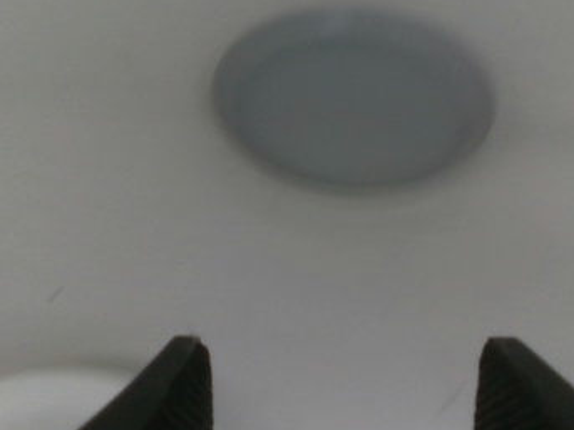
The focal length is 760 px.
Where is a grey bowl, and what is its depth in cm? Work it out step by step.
Pixel: (355, 97)
Opposite edges: (213, 97), (494, 97)
Size in pixels = 494 − 213 = 281 px
Actual size ≈ 18.4 cm
Distance = focal length × actual size / size in pixels = 760 × 18.4 / 281 = 49.8 cm
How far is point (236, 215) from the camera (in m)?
0.443
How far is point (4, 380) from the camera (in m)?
0.377
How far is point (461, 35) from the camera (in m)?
0.538
